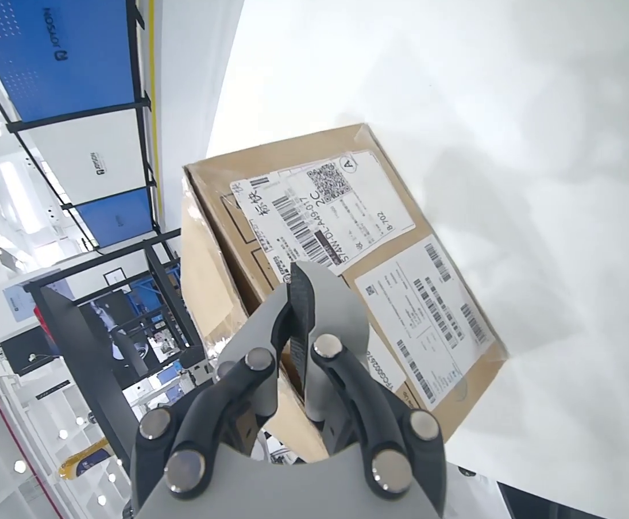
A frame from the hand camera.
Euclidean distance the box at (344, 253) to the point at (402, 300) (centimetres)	5.9
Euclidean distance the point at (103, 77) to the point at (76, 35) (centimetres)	38.1
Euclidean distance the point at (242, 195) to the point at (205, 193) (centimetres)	2.3
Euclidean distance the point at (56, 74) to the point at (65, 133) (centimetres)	58.8
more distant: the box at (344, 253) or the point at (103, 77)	point at (103, 77)
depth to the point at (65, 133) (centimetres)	232.2
